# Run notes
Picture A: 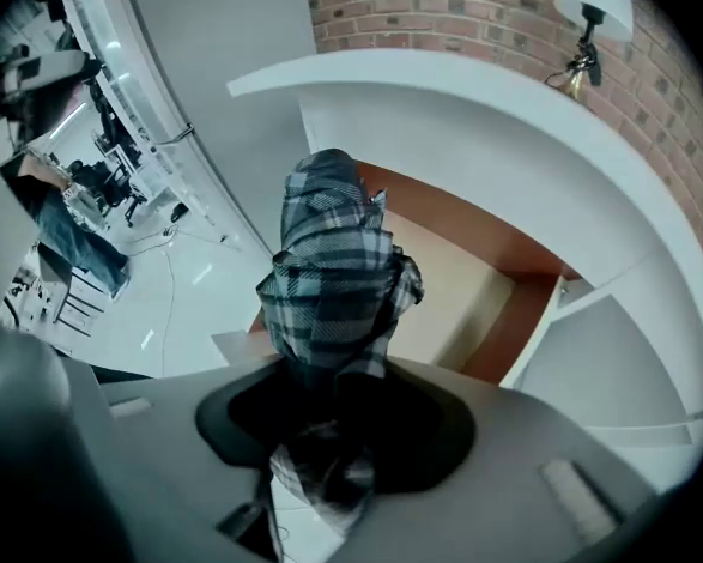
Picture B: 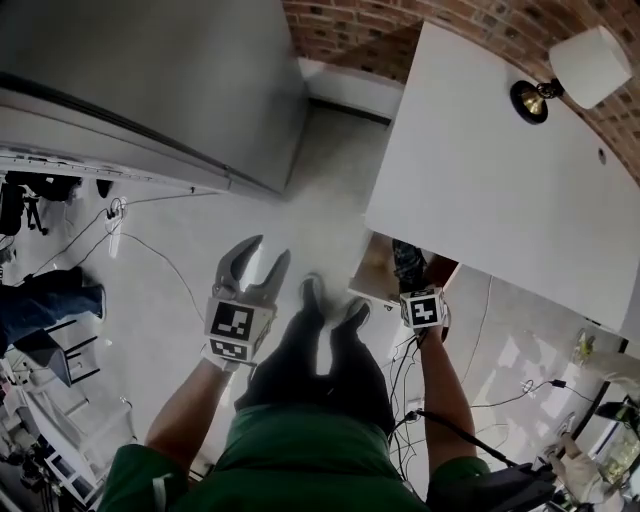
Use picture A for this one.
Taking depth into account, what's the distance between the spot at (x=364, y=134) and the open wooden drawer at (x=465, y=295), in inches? About 9.4 inches.
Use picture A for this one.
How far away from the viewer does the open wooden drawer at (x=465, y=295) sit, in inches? About 9.5 inches.
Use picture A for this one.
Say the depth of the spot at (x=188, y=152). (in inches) About 10.6 inches.
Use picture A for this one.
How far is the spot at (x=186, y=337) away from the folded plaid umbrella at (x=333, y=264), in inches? About 53.5 inches.
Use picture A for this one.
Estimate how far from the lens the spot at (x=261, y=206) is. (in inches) About 21.8 inches.
